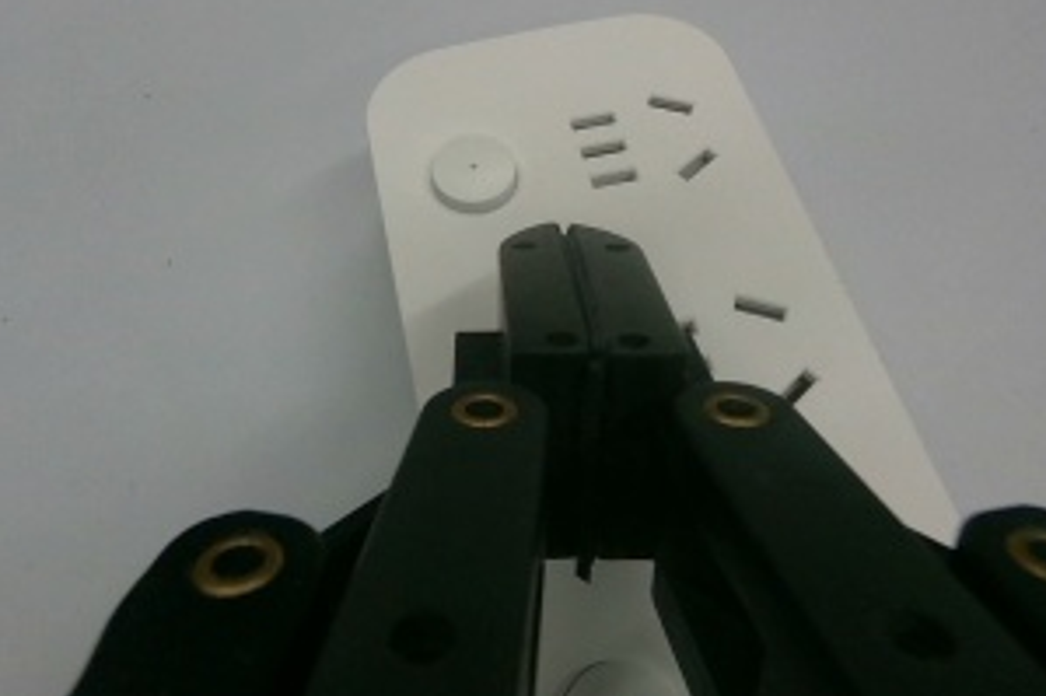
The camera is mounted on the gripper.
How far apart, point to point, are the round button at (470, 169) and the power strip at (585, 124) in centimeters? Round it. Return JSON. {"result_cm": 2}
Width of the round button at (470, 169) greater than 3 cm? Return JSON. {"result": false}
